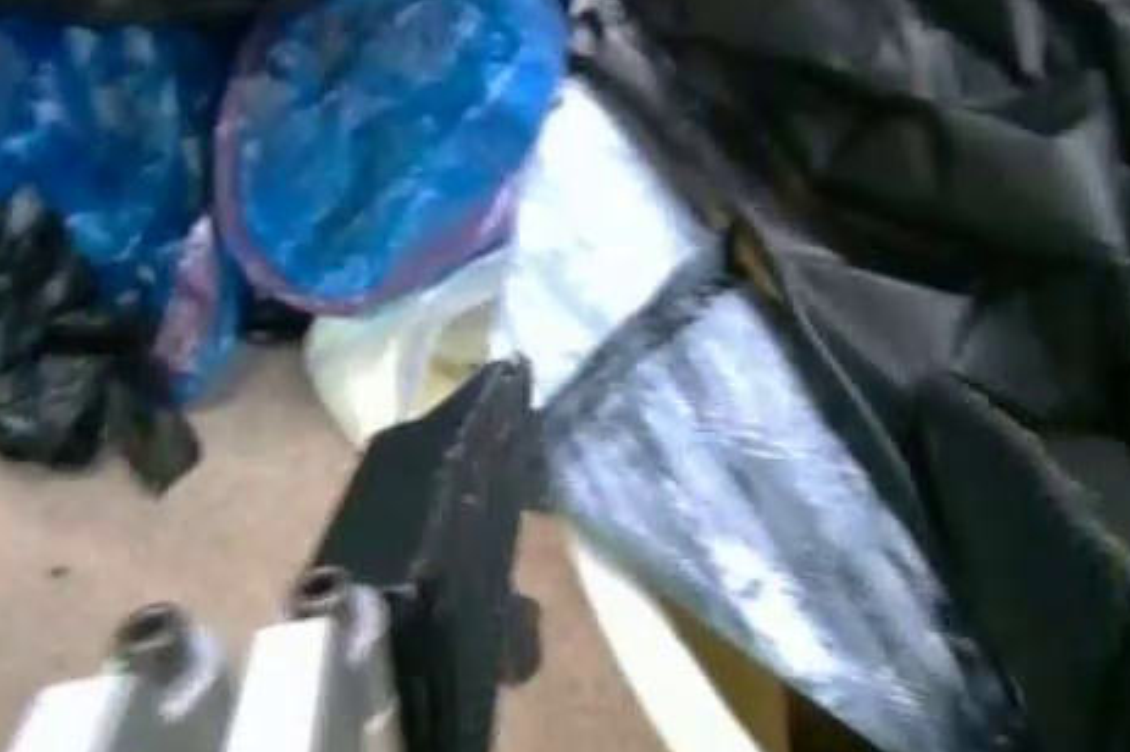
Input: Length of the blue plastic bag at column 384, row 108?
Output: 27.6 cm
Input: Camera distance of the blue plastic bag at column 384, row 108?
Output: 55.7 cm
